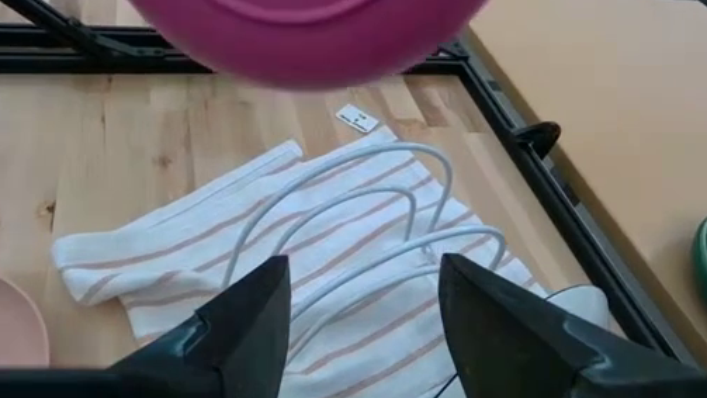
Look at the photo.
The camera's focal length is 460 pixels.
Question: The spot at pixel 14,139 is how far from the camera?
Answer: 45.7 centimetres

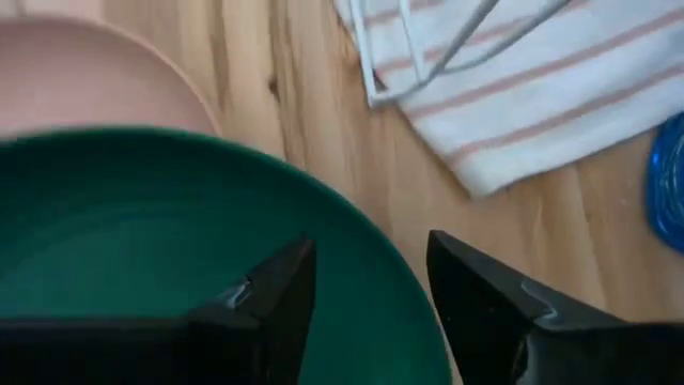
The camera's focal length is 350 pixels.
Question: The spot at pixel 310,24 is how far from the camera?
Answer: 20.4 centimetres

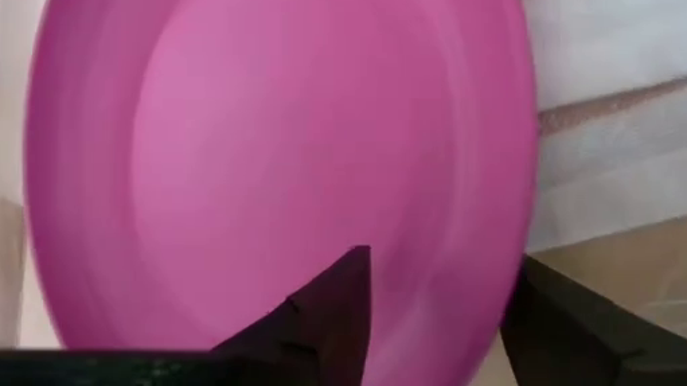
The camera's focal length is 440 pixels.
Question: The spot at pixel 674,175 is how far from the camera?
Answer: 9.6 centimetres

